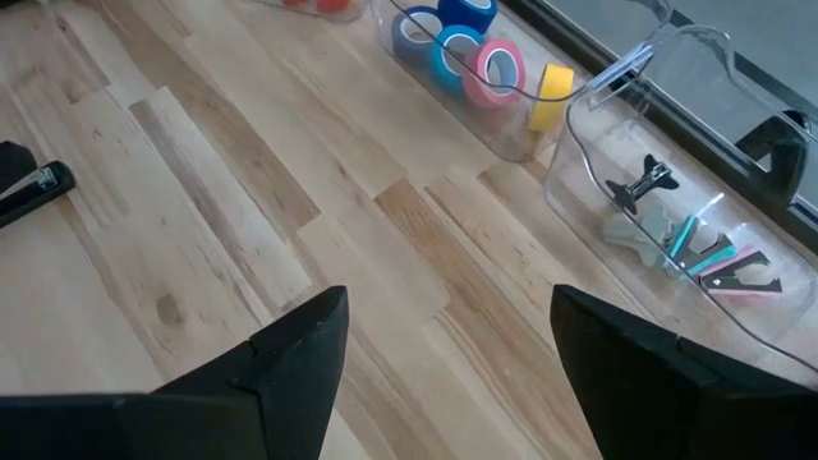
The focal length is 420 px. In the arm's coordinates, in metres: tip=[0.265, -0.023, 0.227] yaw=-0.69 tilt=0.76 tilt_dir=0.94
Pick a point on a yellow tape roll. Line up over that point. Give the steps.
Yellow tape roll: pixel (557, 76)
Spot straight below the gripper: (444, 371)
Offset right in the image: about 0.106 m
Offset up in the image: about 0.244 m
Image right, in the arm's axes = (cos(yaw), sin(yaw)) = (cos(-0.69), sin(-0.69)) = (0.771, -0.637)
Image up, in the arm's axes = (-sin(yaw), cos(yaw)) = (0.637, 0.771)
Move = offset right * image right + offset up * image up = 0.106 * (0.771, -0.637) + 0.244 * (0.637, 0.771) = (0.237, 0.121) m
Target = tip + move = (0.265, -0.023) + (0.237, 0.121) = (0.502, 0.098) m
Distance to move = sqrt(0.237^2 + 0.121^2) = 0.266 m
Lined up to begin with (within 0.02 m)? 0.266 >= 0.02, so no
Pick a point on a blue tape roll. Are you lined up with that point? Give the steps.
Blue tape roll: pixel (458, 37)
Spot straight below the gripper: (444, 371)
Offset right in the image: about 0.021 m
Offset up in the image: about 0.309 m
Image right, in the arm's axes = (cos(yaw), sin(yaw)) = (cos(-0.69), sin(-0.69)) = (0.771, -0.637)
Image up, in the arm's axes = (-sin(yaw), cos(yaw)) = (0.637, 0.771)
Move = offset right * image right + offset up * image up = 0.021 * (0.771, -0.637) + 0.309 * (0.637, 0.771) = (0.213, 0.225) m
Target = tip + move = (0.265, -0.023) + (0.213, 0.225) = (0.478, 0.202) m
Distance to move = sqrt(0.213^2 + 0.225^2) = 0.310 m
Lined up (within 0.02 m)? 0.310 >= 0.02, so no
